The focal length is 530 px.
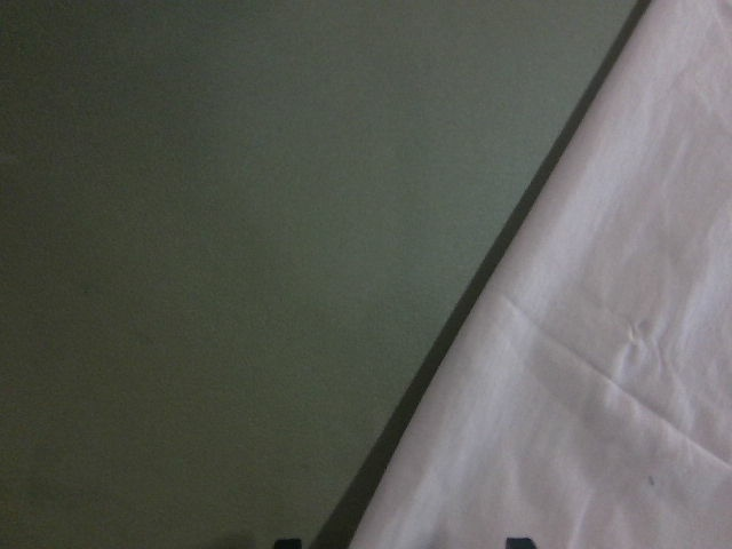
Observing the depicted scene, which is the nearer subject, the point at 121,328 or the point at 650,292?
the point at 121,328

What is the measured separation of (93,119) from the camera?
177mm

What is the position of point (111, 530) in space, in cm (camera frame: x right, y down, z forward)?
(-7.9, 7.9, 16.5)

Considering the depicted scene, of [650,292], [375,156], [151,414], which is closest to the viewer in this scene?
[151,414]

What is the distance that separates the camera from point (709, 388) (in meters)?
0.23

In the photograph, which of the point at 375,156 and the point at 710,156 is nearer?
the point at 375,156

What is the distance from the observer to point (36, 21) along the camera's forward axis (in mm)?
176

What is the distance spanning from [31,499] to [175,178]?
0.359ft

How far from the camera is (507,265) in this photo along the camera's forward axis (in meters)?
0.21

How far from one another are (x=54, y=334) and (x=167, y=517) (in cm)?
6.8

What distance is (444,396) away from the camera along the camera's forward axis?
19.8 cm

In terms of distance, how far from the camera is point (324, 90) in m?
0.20

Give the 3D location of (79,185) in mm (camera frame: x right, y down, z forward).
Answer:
(-94, -30, 173)

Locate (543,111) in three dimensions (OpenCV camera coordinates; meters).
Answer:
(0.075, -0.071, 0.226)

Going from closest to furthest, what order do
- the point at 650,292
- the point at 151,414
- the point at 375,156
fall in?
the point at 151,414 < the point at 375,156 < the point at 650,292

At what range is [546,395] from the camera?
0.21m

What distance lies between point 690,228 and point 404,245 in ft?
0.44

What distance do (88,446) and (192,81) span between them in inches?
4.96

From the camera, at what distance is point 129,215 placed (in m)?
0.18

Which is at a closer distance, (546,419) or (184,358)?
(184,358)

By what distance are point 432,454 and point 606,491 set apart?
7.3cm

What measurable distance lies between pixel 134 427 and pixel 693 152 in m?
0.26

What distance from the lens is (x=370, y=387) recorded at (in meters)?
0.19
